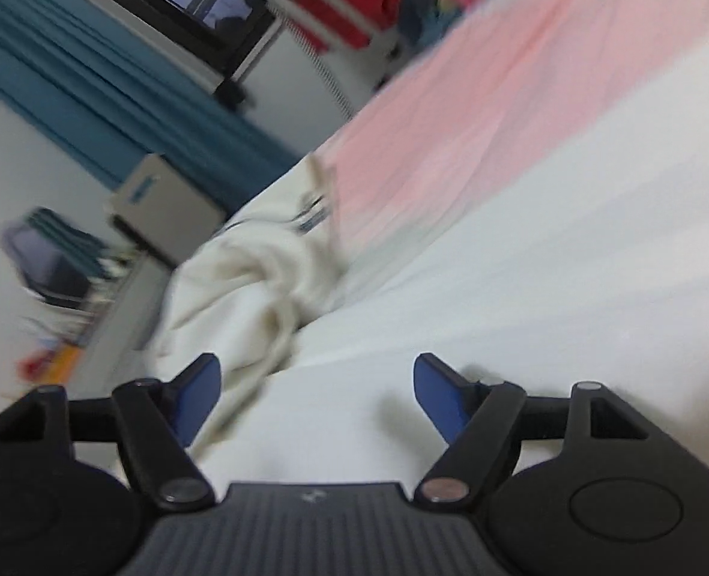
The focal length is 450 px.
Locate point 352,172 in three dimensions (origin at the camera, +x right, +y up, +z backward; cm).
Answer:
(-0.2, 12.2, -46.7)

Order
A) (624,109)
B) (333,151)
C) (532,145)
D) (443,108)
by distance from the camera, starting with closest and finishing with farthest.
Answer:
(624,109), (532,145), (443,108), (333,151)

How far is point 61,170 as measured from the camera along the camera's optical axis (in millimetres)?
1936

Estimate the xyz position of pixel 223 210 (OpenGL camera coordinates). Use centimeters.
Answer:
(-51.0, 30.1, -167.6)

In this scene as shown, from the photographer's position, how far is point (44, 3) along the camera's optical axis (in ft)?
4.444

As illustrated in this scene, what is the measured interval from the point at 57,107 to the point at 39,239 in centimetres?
70.2

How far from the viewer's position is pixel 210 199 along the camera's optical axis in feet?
5.317

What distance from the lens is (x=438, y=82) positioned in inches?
15.85

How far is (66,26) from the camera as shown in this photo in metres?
1.435

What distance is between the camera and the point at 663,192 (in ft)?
0.564

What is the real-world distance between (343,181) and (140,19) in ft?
6.128

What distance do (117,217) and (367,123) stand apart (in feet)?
3.632

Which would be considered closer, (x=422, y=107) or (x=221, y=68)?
(x=422, y=107)

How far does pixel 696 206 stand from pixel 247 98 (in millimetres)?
1936

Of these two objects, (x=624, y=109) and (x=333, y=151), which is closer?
(x=624, y=109)

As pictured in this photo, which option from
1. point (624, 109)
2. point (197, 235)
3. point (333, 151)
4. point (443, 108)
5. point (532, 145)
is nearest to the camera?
point (624, 109)

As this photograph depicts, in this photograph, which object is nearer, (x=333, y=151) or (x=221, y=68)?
(x=333, y=151)

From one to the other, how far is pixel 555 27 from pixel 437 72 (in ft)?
0.481

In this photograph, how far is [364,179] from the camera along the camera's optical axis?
0.436 m

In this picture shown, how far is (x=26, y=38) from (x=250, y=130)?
1295 mm

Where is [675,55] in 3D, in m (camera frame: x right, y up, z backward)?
(0.193, 0.130, -0.186)

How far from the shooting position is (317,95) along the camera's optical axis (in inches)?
69.43

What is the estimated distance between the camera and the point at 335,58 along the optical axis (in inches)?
63.56
